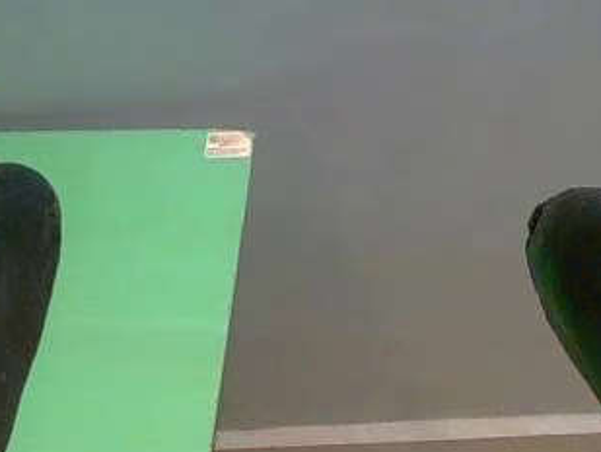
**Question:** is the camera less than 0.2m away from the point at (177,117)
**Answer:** No.

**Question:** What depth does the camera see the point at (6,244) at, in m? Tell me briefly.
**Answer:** The estimated depth of the point at (6,244) from the camera is 0.080m.

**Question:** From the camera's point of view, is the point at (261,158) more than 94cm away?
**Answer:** No.

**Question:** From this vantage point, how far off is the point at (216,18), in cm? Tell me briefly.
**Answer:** From the lens, the point at (216,18) is about 46.9cm away.

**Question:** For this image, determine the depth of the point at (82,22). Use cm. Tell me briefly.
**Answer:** The point at (82,22) is at a depth of 46.5cm.

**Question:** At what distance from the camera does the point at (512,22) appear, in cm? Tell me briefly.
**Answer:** The camera is separated from the point at (512,22) by 48.5cm.

